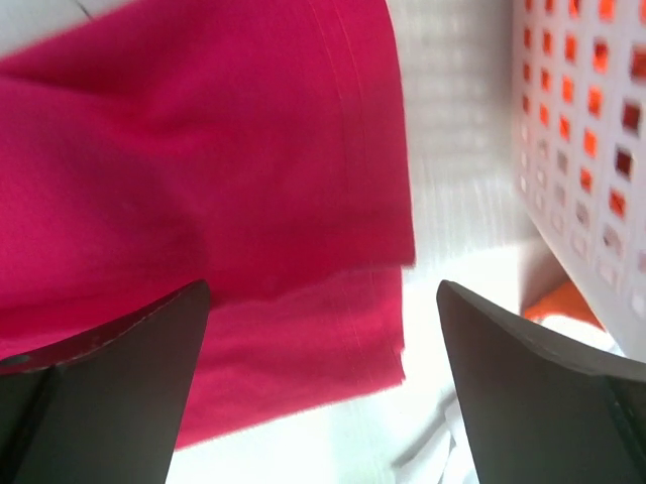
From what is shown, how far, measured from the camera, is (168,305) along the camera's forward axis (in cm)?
11.5

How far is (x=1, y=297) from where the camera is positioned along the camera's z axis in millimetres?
151

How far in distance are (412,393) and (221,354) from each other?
11.9 centimetres

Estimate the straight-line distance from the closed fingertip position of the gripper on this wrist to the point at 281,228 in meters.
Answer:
0.033

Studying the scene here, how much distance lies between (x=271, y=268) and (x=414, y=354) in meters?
0.104

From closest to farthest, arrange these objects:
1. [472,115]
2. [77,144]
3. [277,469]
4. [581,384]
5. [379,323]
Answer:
[581,384]
[77,144]
[472,115]
[379,323]
[277,469]

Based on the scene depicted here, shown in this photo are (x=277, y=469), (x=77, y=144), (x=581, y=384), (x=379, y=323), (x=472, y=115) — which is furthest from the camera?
(x=277, y=469)

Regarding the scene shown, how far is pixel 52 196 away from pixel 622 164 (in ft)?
0.549

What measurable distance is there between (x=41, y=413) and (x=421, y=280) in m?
0.162

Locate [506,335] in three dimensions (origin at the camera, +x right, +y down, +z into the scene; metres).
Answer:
(0.044, 0.021, 0.094)

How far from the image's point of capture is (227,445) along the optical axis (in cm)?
22.8

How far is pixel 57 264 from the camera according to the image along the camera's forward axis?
150mm

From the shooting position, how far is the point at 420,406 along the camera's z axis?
0.243 m

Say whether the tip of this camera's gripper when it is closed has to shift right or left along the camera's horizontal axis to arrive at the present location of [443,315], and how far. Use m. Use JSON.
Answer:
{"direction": "right", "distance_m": 0.045}

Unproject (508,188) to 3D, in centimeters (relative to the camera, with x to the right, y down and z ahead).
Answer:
(8.3, -2.7, 17.7)

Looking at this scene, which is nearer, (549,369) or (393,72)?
(549,369)

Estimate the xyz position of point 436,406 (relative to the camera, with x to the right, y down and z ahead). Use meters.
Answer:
(0.071, 0.100, 0.246)

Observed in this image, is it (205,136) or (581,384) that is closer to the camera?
(581,384)

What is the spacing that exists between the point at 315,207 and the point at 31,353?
10.5 cm

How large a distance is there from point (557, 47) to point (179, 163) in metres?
0.121

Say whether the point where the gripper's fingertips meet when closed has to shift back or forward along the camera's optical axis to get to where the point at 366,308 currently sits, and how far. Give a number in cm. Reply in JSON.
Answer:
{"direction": "forward", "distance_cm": 4.0}

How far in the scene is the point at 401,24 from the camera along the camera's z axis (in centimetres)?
13.7

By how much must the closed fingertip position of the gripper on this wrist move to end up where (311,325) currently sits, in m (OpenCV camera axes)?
(-0.005, 0.020, 0.039)

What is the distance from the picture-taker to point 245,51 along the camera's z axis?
0.418ft

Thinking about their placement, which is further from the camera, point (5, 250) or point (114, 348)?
point (5, 250)

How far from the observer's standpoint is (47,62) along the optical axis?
0.390 ft

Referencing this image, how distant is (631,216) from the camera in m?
0.083
